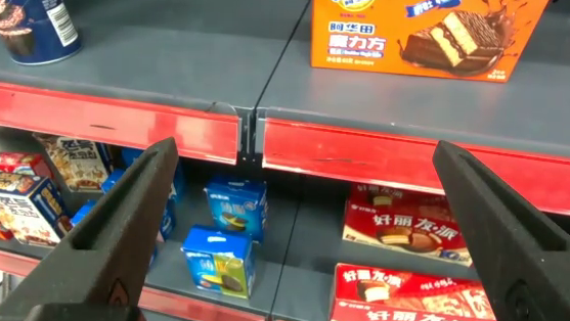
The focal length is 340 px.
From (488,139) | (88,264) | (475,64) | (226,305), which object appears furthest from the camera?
(226,305)

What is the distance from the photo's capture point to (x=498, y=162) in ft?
0.842

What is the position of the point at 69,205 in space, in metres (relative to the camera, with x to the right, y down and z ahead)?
(-0.466, 0.098, 0.712)

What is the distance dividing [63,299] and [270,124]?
8.51 inches

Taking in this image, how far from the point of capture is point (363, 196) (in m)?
0.628

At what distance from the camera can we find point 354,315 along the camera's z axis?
0.497 metres

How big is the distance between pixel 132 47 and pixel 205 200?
0.467 m

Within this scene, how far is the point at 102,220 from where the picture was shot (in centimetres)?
8.5

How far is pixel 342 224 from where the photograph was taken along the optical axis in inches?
28.23

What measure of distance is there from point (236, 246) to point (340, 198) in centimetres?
30.9

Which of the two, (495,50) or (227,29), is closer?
(495,50)

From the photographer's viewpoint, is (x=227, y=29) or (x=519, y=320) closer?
(x=519, y=320)

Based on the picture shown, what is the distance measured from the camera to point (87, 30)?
38.8 centimetres

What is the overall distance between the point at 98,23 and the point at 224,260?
37.1 centimetres

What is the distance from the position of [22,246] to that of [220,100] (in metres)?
0.629

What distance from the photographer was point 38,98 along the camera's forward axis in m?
0.301

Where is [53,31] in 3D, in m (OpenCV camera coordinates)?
(-0.225, -0.126, 0.320)

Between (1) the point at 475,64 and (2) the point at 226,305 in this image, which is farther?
(2) the point at 226,305

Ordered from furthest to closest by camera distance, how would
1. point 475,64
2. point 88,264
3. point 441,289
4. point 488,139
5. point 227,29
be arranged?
point 441,289 > point 227,29 > point 475,64 > point 488,139 > point 88,264

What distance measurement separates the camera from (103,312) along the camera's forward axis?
0.060 metres

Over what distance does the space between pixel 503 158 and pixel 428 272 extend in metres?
0.460

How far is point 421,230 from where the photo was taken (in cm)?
62.7

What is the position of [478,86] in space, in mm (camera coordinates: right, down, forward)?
(182, -70, 313)
